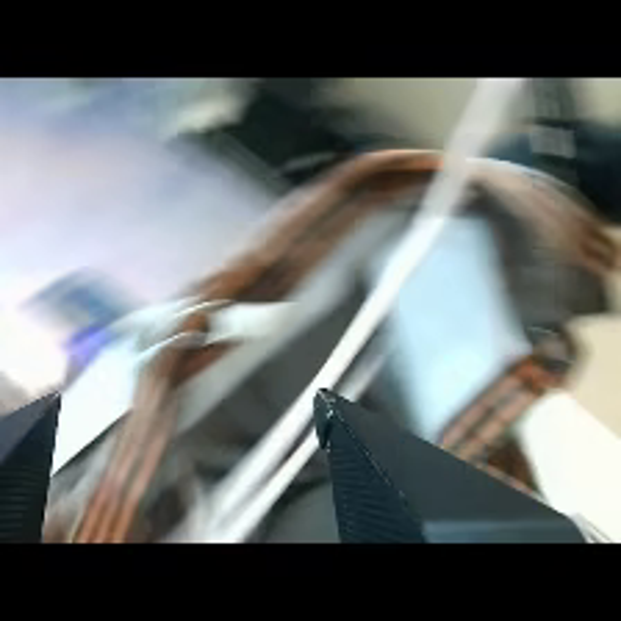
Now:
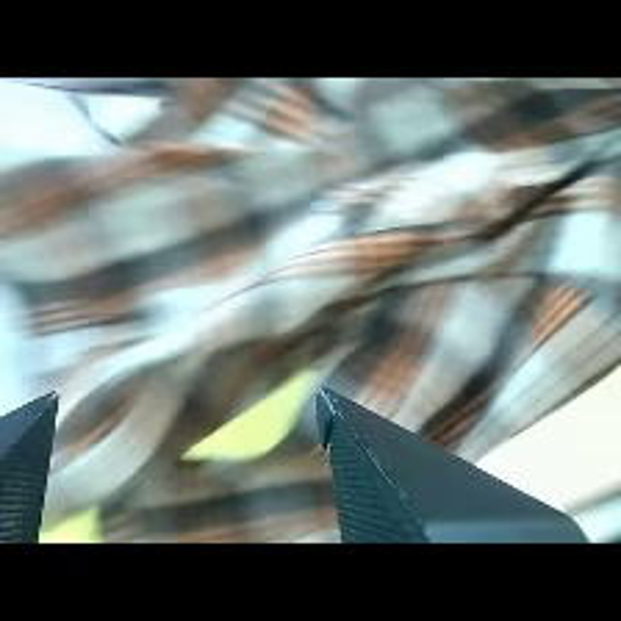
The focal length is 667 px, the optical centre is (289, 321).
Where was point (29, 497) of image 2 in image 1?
on the gripper
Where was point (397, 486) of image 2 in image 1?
on the gripper
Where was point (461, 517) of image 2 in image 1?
on the gripper
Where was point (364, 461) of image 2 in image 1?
on the gripper
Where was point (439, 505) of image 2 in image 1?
on the gripper
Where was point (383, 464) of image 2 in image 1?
on the gripper
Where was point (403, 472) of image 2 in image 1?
on the gripper
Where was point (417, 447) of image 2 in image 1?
on the gripper
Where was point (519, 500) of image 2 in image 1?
on the gripper
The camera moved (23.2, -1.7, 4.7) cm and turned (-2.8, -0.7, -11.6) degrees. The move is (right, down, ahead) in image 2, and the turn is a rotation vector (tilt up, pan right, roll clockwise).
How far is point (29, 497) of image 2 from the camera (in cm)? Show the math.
Same point in image 1: it moves with the camera, so can't triangulate
Estimated depth ≈ 14.0 cm
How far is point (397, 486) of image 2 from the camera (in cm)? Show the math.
Same point in image 1: it moves with the camera, so can't triangulate
Estimated depth ≈ 11.6 cm
